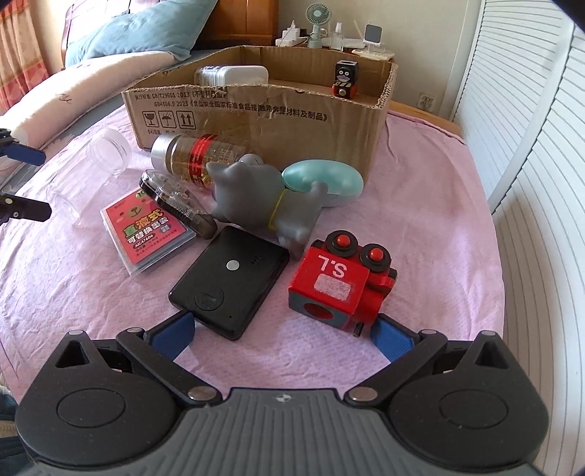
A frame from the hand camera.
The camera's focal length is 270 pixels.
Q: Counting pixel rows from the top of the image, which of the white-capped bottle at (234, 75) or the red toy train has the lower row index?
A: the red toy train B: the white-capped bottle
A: B: the white-capped bottle
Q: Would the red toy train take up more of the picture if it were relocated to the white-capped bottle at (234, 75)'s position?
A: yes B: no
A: B: no
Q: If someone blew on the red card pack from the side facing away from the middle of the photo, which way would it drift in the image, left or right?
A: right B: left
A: A: right
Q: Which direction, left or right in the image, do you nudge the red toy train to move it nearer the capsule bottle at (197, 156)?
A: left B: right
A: A: left
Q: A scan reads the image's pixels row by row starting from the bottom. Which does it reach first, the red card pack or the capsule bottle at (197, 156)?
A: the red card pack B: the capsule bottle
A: A: the red card pack
